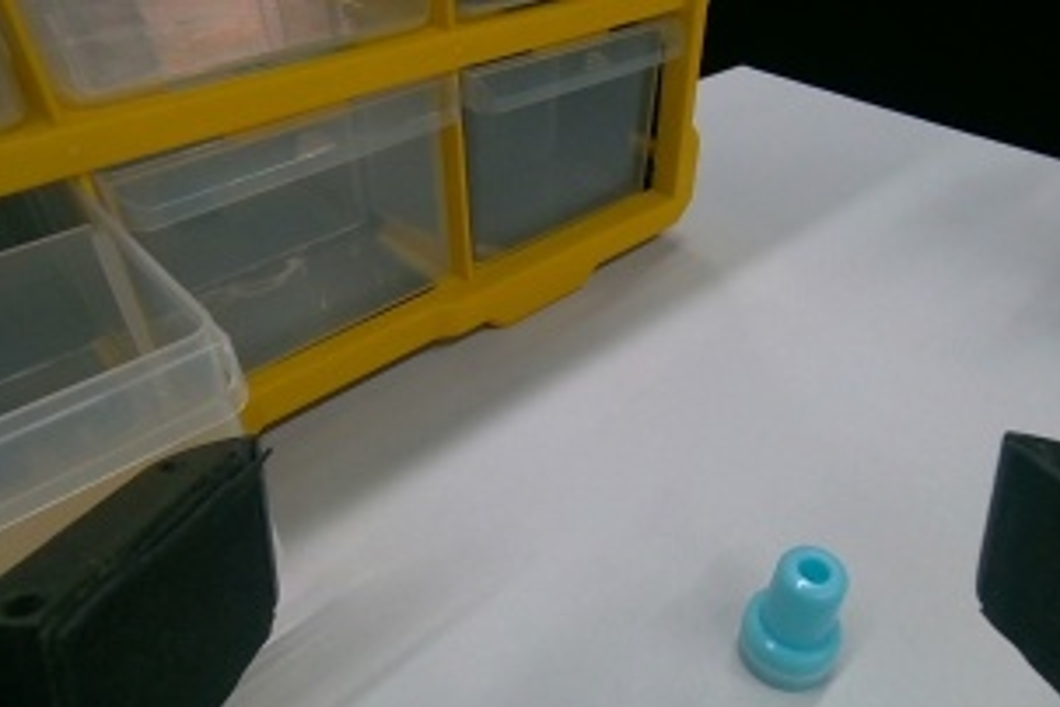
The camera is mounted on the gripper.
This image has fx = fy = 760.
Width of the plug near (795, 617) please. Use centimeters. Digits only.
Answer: 2.6
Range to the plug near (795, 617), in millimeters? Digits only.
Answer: 192
